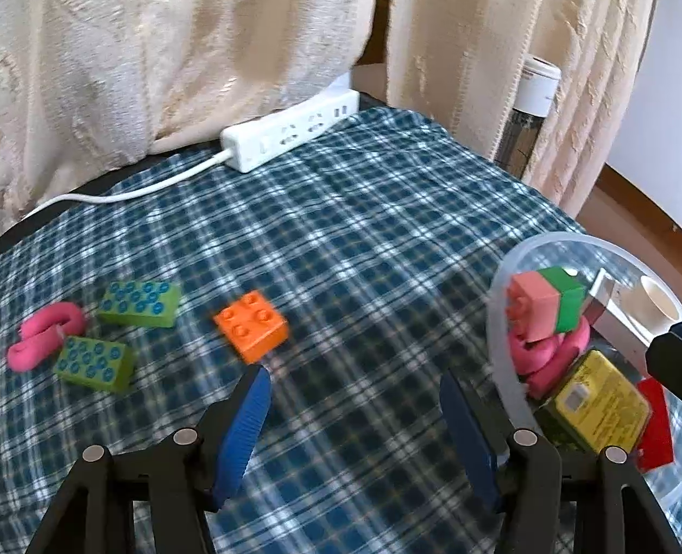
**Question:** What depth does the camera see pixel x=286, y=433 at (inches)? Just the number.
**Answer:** 6.4

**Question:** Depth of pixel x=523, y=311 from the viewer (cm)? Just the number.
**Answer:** 17.1

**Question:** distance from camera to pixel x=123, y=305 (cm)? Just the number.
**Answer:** 19.6

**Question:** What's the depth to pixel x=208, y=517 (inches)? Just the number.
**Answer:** 5.1

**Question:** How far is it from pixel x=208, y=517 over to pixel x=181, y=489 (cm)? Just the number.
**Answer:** 11.2

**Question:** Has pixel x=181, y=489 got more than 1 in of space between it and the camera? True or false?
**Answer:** true

